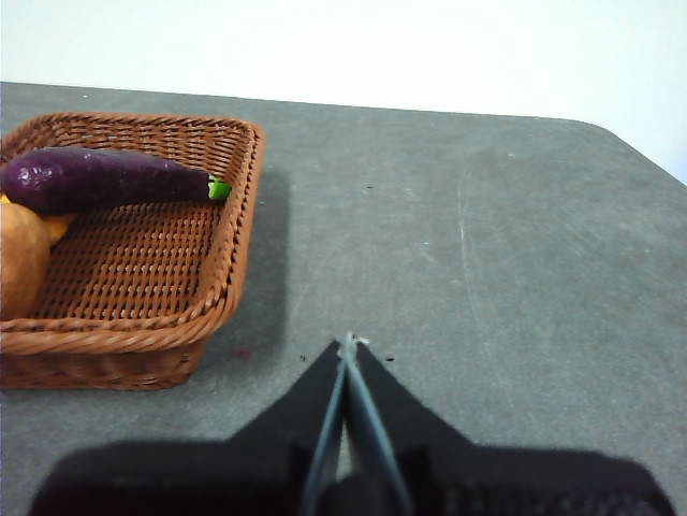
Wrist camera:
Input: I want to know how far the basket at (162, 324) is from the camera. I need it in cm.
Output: 21.5cm
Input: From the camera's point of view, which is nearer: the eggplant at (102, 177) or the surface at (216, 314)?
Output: the surface at (216, 314)
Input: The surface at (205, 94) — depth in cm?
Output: 69.8cm
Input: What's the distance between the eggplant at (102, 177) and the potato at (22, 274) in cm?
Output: 8.2cm
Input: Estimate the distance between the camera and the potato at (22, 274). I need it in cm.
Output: 25.0cm
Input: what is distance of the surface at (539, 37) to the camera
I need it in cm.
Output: 67.1cm
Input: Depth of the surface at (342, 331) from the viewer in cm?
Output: 31.2cm
